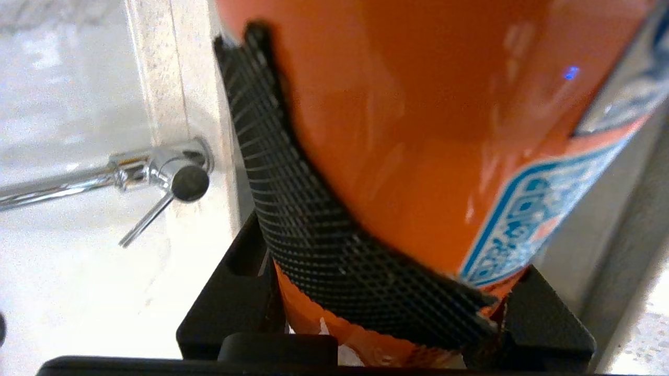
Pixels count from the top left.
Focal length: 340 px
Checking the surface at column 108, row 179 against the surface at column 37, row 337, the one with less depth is the surface at column 108, row 179.
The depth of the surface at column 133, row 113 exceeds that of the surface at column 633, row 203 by 249 millimeters.
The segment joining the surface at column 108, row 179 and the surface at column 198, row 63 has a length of 169 millimeters.
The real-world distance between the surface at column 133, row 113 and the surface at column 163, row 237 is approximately 193 millimeters.
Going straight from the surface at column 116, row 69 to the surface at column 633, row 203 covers 492 millimeters.
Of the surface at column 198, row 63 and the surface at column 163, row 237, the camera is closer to the surface at column 198, row 63.
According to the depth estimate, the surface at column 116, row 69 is 396 millimeters from the camera.
